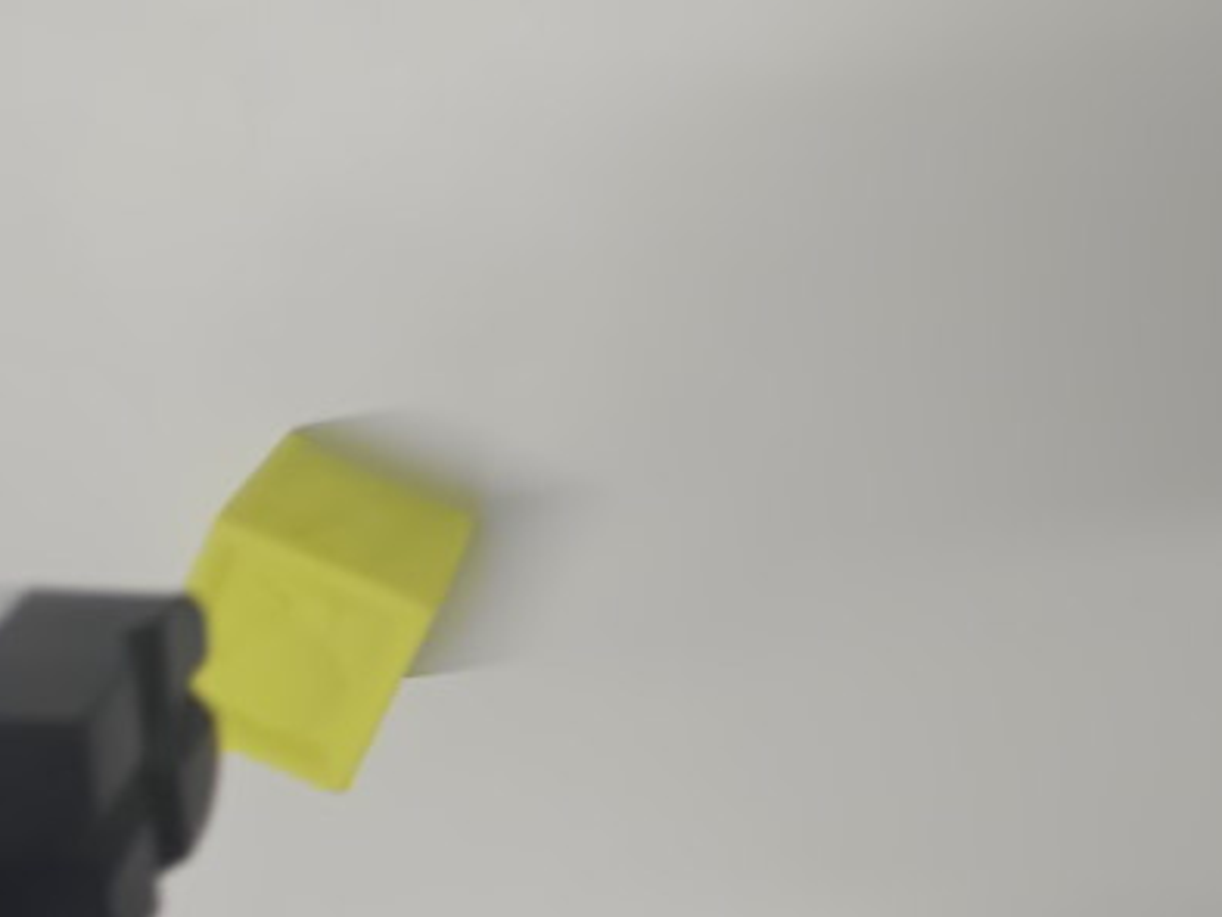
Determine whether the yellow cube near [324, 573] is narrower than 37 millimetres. nope
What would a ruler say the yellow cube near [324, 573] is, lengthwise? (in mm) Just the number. 76
